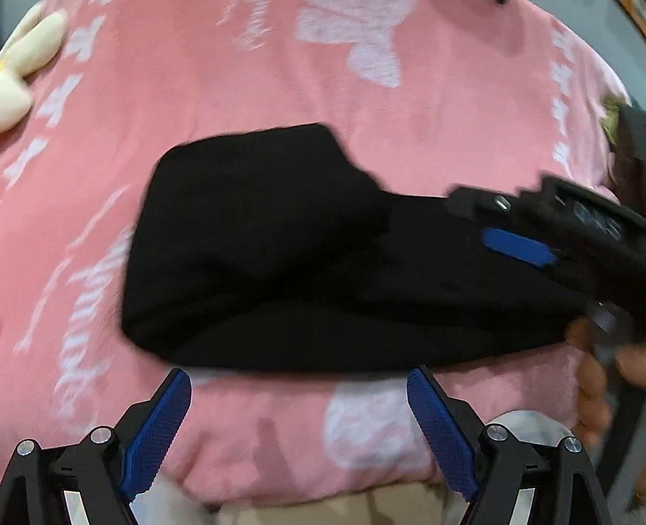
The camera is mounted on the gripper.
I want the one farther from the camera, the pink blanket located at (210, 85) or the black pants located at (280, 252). The pink blanket.
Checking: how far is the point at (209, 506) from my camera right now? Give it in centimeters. Approx. 16 cm.
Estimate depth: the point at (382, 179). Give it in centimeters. Approx. 39 cm.
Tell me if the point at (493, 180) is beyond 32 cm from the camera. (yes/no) Yes.
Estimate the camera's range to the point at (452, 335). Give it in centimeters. Approx. 20 cm.
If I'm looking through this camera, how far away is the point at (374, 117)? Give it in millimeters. Approx. 472 mm.
